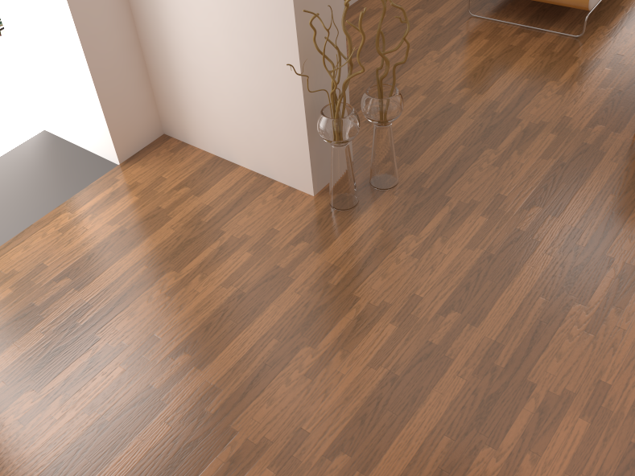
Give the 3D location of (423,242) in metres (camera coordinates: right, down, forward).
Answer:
(0.49, 0.02, 3.34)

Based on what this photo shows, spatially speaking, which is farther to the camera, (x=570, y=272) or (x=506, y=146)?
(x=506, y=146)

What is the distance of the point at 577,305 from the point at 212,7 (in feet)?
6.82

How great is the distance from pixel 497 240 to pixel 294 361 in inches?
44.3

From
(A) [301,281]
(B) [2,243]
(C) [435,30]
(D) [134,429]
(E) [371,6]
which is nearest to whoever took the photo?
(D) [134,429]

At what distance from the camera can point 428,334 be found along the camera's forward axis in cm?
294

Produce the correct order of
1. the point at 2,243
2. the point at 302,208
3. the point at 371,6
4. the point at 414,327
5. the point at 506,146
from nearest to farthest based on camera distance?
1. the point at 414,327
2. the point at 302,208
3. the point at 506,146
4. the point at 2,243
5. the point at 371,6

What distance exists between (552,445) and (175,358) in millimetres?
1482

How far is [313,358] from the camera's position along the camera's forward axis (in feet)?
9.50

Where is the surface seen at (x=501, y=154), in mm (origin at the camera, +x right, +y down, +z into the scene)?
(971, -440, 3783)

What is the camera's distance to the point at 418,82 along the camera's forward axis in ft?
14.4

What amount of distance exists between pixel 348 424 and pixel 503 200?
1.45 m

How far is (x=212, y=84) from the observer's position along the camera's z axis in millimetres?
3622

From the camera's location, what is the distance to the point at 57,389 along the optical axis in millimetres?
2876

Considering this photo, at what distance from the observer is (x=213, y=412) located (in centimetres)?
274

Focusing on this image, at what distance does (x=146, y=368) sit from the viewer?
2.92 metres

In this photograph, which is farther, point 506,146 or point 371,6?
point 371,6

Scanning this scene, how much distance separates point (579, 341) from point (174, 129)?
2466mm

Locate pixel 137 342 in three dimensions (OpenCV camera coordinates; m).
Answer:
(-0.77, 0.45, 3.02)

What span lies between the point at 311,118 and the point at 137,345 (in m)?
1.31

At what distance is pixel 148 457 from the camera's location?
103 inches

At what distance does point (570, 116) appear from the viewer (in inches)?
157

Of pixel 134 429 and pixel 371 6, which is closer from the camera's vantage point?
pixel 134 429
